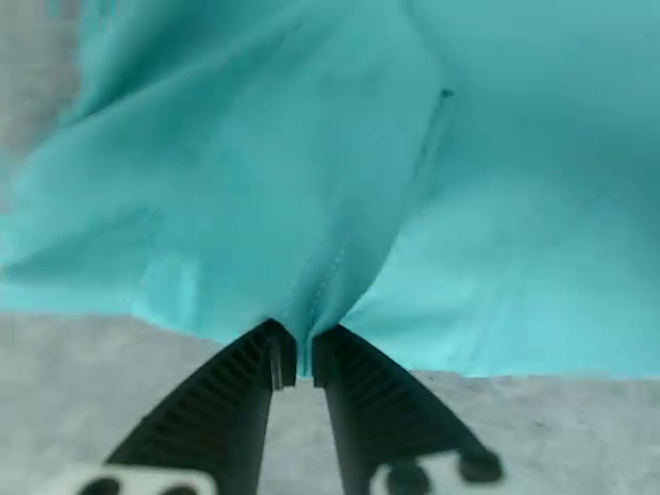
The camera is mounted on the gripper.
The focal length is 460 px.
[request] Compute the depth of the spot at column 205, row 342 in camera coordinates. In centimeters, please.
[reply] 20.9 centimeters.
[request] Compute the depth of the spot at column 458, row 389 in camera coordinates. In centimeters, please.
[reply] 20.6 centimeters.
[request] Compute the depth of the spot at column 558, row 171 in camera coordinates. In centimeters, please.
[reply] 15.9 centimeters.
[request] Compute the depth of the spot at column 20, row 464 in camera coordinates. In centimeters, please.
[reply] 24.6 centimeters.
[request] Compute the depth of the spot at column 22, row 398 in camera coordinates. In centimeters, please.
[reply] 23.0 centimeters.
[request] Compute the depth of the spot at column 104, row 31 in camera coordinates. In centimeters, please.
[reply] 15.2 centimeters.
